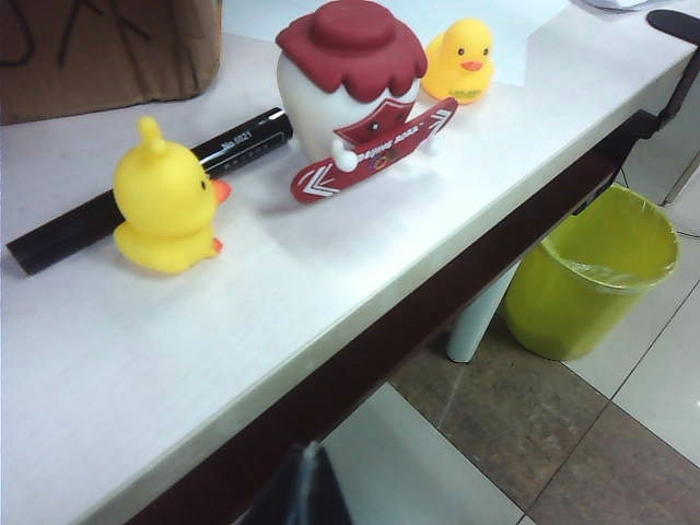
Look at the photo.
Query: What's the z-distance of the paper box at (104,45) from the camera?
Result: 249 millimetres
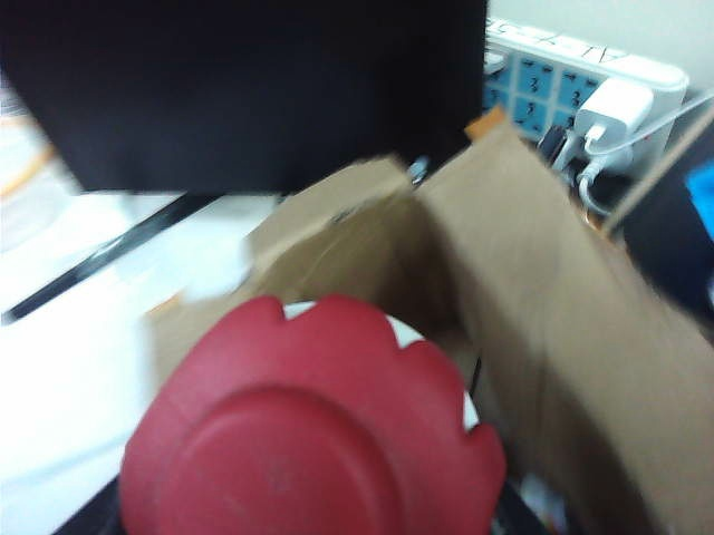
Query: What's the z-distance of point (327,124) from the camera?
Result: 360 millimetres
